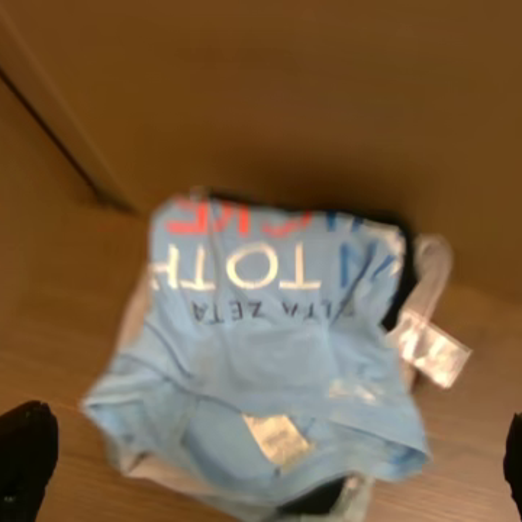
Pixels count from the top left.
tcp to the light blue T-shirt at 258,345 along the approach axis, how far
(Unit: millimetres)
Roughly 204 mm.
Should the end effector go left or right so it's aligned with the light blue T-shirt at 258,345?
Left.
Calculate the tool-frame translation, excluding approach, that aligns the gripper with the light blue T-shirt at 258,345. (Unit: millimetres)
18 mm to the left, 129 mm down.
